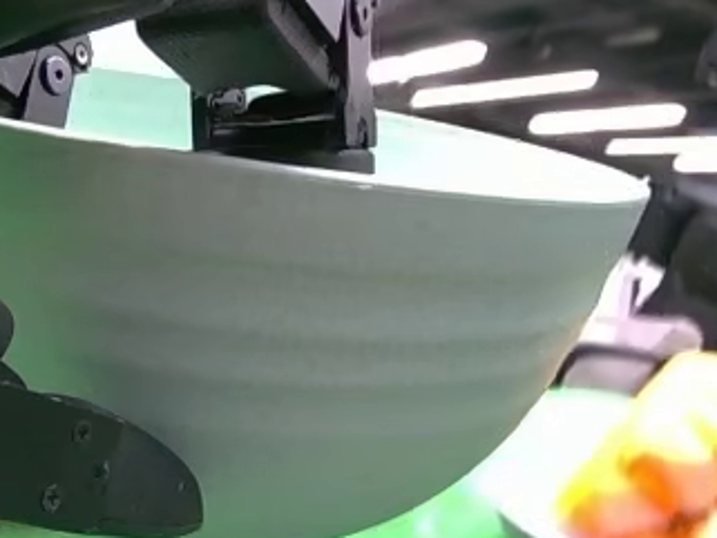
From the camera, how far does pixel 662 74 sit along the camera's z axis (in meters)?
5.996

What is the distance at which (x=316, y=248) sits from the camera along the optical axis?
137 mm

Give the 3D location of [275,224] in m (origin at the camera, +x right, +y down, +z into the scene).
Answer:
(-0.013, -0.007, 0.132)

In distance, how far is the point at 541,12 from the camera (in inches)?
226.30

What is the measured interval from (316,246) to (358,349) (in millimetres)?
24

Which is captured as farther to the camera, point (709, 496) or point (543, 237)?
point (709, 496)

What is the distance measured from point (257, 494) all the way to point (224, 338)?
0.040 metres

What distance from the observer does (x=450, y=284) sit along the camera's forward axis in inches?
6.03

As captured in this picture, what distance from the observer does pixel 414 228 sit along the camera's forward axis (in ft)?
0.466

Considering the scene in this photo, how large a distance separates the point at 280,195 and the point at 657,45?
20.794ft

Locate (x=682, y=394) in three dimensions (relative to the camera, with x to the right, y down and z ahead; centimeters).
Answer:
(12.7, 4.9, 36.7)

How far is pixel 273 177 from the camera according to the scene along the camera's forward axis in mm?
128

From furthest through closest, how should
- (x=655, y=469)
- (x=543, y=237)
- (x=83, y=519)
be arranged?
(x=655, y=469)
(x=543, y=237)
(x=83, y=519)

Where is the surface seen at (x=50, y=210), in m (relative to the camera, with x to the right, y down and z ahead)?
(-0.047, -0.009, 0.130)

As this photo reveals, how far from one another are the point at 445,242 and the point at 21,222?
0.224ft

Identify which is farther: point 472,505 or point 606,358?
point 606,358

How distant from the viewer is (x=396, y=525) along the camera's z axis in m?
0.380

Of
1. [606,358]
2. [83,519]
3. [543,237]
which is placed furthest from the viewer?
[606,358]

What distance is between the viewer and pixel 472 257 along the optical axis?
152 mm

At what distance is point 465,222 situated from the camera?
0.480 ft

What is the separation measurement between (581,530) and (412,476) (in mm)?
198

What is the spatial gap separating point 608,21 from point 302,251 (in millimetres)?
6063

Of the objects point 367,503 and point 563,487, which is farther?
point 563,487
